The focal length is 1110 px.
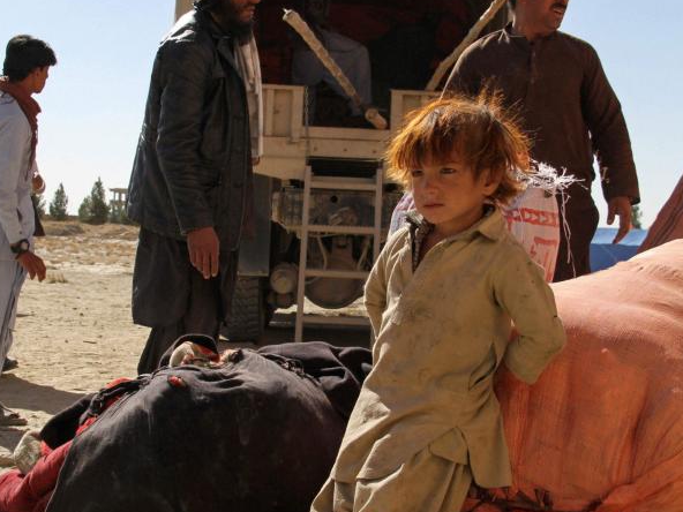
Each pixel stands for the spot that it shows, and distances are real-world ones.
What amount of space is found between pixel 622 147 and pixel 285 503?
237 centimetres

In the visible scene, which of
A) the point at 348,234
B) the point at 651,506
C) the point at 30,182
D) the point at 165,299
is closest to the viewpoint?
the point at 651,506

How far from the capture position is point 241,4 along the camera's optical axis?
4.18 m

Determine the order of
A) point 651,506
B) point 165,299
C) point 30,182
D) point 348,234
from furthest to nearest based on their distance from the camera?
1. point 348,234
2. point 30,182
3. point 165,299
4. point 651,506

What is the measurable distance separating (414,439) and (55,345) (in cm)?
642

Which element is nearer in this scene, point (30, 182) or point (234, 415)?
point (234, 415)

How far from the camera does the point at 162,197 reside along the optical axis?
4.13 metres

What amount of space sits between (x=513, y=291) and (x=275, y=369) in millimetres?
849

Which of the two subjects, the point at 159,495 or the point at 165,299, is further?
the point at 165,299

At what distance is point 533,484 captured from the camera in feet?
8.59

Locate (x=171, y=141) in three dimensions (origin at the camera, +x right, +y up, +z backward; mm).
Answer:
(-611, 412, -3999)

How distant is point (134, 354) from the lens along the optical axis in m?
7.99

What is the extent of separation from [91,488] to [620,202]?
262 cm

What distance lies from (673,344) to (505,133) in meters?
0.67

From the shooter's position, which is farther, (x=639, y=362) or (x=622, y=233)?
(x=622, y=233)

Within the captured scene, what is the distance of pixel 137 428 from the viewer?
2.83m

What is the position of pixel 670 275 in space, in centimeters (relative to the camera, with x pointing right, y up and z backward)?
(90, -5, -306)

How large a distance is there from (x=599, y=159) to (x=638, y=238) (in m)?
7.42

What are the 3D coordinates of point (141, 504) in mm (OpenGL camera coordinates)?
(-502, -623, -2772)

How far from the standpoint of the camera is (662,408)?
256cm

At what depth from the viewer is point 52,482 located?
2953mm

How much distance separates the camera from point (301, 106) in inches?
291

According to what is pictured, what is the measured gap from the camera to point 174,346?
137 inches
